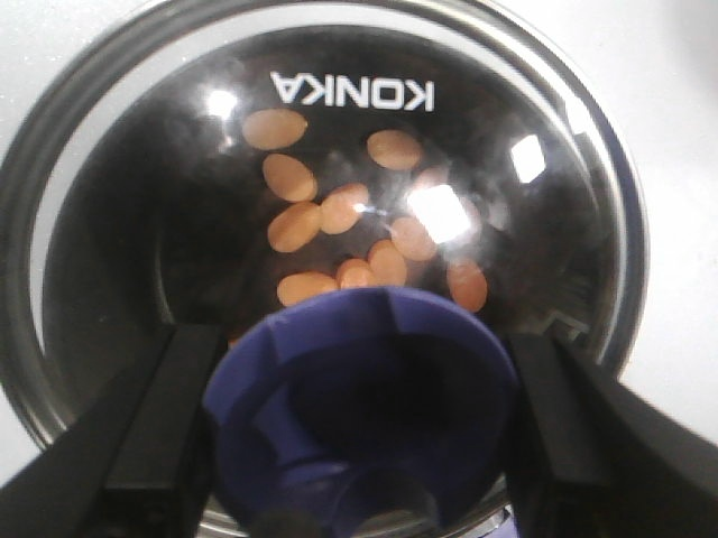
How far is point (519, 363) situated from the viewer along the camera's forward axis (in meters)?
0.10

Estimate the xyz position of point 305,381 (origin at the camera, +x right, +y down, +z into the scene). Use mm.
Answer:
(-8, 21, 86)

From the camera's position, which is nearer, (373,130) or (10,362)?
(10,362)

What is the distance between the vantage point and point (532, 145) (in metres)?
0.20

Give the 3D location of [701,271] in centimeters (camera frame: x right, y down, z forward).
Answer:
(16.8, 1.4, 27.2)

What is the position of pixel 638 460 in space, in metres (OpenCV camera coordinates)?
(0.037, 0.028, 0.073)

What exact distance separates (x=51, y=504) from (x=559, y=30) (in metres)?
0.25

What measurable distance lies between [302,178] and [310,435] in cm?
15.1

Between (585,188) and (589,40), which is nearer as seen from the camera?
(585,188)

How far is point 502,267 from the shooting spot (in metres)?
0.23

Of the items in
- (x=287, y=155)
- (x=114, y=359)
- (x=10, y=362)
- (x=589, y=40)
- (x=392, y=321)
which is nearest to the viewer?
(x=392, y=321)

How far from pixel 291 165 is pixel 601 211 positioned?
4.70 inches

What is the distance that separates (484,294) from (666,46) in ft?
0.46

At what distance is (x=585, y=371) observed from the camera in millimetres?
91

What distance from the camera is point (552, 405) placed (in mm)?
88

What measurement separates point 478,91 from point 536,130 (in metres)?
0.03

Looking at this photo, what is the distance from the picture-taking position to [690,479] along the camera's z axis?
0.213 ft

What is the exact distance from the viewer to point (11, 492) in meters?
0.07

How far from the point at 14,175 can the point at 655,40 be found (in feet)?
0.85

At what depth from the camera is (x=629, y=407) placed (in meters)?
0.08

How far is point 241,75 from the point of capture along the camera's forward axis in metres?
0.16

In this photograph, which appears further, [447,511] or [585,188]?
[585,188]

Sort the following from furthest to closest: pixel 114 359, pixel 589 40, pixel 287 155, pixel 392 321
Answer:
pixel 589 40, pixel 287 155, pixel 114 359, pixel 392 321
